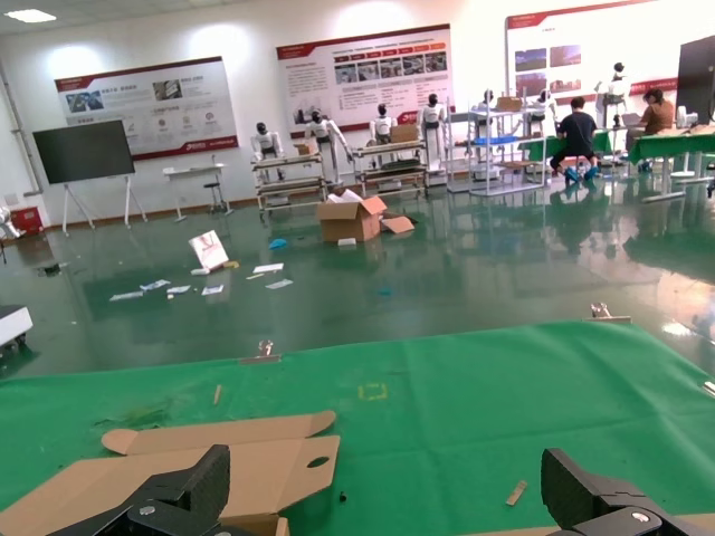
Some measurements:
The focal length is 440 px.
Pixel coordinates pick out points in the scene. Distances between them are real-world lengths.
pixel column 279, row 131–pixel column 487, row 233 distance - 11.1 feet
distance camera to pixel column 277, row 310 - 10.5 feet
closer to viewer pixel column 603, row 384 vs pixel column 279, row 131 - Pixel column 603, row 384
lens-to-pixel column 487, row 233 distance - 14.6 feet
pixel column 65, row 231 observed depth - 21.1 feet
